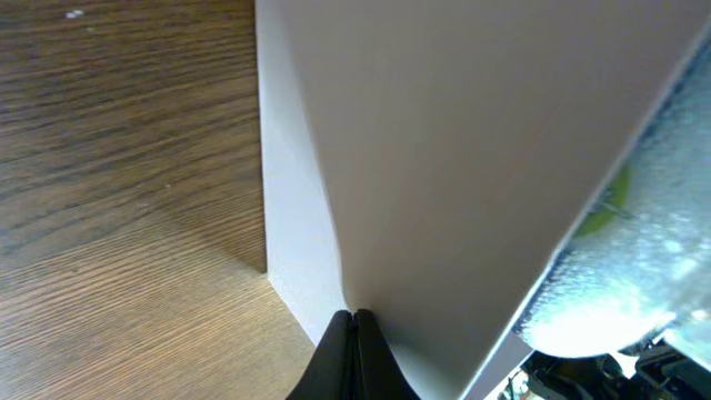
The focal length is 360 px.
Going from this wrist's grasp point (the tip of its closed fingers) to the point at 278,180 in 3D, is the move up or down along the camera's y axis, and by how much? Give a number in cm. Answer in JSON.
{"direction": "up", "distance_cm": 4.1}

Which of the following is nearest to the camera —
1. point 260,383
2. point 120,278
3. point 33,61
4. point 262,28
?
point 33,61

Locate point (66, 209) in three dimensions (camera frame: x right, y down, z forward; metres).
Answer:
(-0.078, 0.002, 0.096)

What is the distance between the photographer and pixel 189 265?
0.433 feet

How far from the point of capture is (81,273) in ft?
0.357

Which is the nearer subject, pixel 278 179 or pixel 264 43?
pixel 264 43

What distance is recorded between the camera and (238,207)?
0.131 metres

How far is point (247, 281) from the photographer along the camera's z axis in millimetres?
157

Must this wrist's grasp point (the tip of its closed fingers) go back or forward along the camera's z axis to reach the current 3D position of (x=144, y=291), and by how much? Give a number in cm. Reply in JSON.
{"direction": "forward", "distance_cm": 3.1}

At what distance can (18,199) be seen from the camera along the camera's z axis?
0.288 ft

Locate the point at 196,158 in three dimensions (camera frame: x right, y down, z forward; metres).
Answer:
(-0.049, -0.013, 0.110)

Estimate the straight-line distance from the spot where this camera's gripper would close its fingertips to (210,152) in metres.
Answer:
0.068

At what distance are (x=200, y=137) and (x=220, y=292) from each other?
73 mm

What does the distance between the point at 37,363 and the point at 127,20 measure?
113 millimetres

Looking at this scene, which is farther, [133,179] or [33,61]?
[133,179]

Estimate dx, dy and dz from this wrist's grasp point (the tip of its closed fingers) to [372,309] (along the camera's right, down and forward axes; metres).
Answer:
(0.006, -0.004, 0.004)

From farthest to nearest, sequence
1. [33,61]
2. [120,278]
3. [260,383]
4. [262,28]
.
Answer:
[260,383] → [120,278] → [262,28] → [33,61]

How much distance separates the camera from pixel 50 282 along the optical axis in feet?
0.342

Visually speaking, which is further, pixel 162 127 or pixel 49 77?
pixel 162 127

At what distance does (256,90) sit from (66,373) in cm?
12.0

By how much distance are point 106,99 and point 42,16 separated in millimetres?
20

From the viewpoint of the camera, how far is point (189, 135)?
10.5cm

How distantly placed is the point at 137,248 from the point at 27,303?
3.1cm

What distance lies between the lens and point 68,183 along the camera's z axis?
93mm

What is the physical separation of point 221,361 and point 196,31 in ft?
0.506

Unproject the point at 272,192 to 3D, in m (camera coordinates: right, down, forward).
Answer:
(-0.030, -0.003, 0.128)

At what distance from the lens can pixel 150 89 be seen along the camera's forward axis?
0.092m
